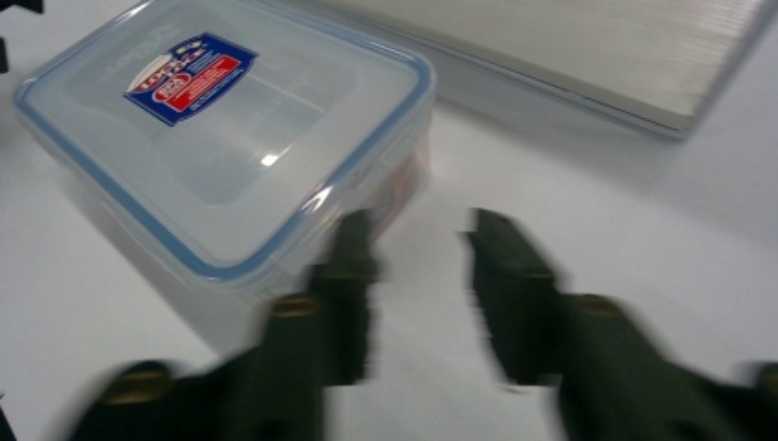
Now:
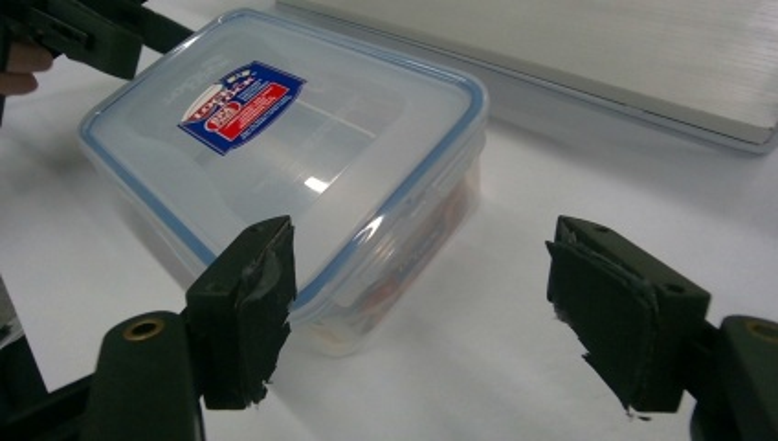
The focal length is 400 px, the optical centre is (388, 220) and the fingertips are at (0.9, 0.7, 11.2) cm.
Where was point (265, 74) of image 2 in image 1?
[216, 46]
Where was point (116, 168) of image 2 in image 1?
[56, 137]
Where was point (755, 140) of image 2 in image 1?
[676, 127]
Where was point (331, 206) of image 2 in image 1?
[280, 177]
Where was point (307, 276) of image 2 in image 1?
[255, 244]
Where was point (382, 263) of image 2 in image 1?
[330, 233]
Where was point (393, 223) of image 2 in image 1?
[340, 194]
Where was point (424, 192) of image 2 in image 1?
[372, 165]
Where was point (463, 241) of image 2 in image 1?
[413, 215]
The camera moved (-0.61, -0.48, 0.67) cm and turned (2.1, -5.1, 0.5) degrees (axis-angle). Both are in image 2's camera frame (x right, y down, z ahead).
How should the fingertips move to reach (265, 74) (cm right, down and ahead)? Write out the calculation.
Same point in image 1: (216, 46)
Lens distortion: small
Without the rotation = (216, 46) rotated by (-2.1, 5.1, -0.5) degrees = (258, 70)
Parallax in x = 258 - 265 = -7 px, too small to triangulate
Estimated depth ≈ 19.3 cm
Right of the camera = (x - centre x) * depth / focal length = (265 - 388) * 19.3 / 400 = -5.9 cm
Down from the camera = (y - centre y) * depth / focal length = (74 - 220) * 19.3 / 400 = -7.0 cm
From the fingertips = (right, down, depth) - fingertips = (-5.9, -7.0, 19.3) - (0.9, 0.7, 11.2) = (-6.8, -7.7, 8.1) cm
Is that point where the fingertips would close? no
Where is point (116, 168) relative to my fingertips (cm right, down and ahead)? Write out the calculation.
Same point in image 1: (56, 137)
Lens distortion: small
Without the rotation = (56, 137) rotated by (-2.1, 5.1, -0.5) degrees = (113, 160)
Parallax in y = 160 - 168 = -8 px, too small to triangulate
Estimated depth ≈ 18.7 cm
Right of the camera = (x - centre x) * depth / focal length = (116 - 388) * 18.7 / 400 = -12.7 cm
Down from the camera = (y - centre y) * depth / focal length = (168 - 220) * 18.7 / 400 = -2.4 cm
From the fingertips = (right, down, depth) - fingertips = (-12.7, -2.4, 18.7) - (0.9, 0.7, 11.2) = (-13.6, -3.1, 7.5) cm
Is that point where the fingertips would close? no
